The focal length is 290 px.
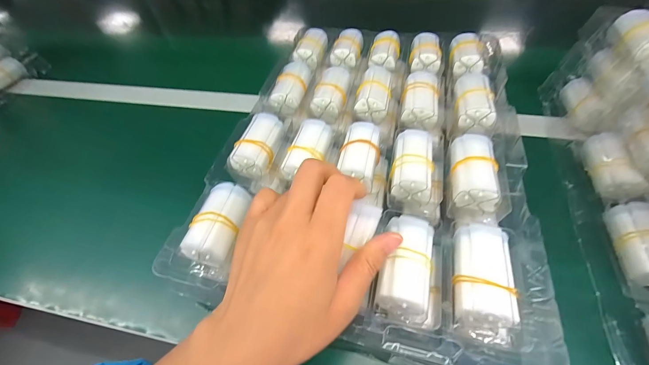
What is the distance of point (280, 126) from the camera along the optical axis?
1.013 feet

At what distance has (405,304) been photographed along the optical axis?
19.0 centimetres

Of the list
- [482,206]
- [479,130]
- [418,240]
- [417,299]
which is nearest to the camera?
[417,299]

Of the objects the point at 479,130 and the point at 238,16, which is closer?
the point at 479,130

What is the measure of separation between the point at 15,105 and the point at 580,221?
771 mm

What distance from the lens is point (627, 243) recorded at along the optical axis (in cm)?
24.8

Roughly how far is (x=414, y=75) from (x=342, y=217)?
241 millimetres

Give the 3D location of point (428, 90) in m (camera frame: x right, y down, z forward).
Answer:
(0.113, -0.100, 0.315)

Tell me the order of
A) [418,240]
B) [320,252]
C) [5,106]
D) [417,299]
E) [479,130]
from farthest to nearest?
[5,106], [479,130], [418,240], [417,299], [320,252]

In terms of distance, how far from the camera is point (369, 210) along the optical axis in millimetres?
201

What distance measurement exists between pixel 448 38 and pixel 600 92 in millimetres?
184

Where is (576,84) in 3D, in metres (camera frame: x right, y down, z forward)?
(0.312, -0.121, 0.358)

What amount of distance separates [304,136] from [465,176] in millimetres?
151

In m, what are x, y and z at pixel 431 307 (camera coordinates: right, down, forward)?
(0.082, 0.096, 0.223)

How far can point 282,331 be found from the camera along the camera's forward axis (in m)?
0.147

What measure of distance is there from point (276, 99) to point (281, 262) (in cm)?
22.9

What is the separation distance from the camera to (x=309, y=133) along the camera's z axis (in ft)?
0.952

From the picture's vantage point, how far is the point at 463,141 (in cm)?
26.8

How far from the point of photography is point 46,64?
523 mm

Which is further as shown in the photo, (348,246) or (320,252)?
(348,246)

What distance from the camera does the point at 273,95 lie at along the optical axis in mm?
334

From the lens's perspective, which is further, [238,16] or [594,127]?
[238,16]
